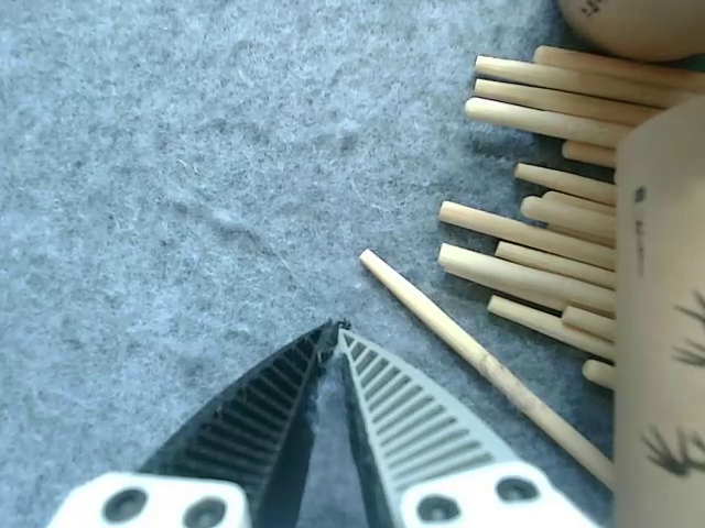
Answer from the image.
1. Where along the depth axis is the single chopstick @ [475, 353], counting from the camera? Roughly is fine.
Approximately 5in.
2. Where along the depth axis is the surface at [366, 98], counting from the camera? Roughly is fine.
Approximately 6in.
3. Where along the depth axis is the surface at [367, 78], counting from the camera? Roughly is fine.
Approximately 6in.
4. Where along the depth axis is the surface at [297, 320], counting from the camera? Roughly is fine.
Approximately 5in.
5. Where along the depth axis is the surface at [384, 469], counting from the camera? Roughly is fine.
Approximately 3in.
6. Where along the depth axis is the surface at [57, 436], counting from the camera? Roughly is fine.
Approximately 6in.
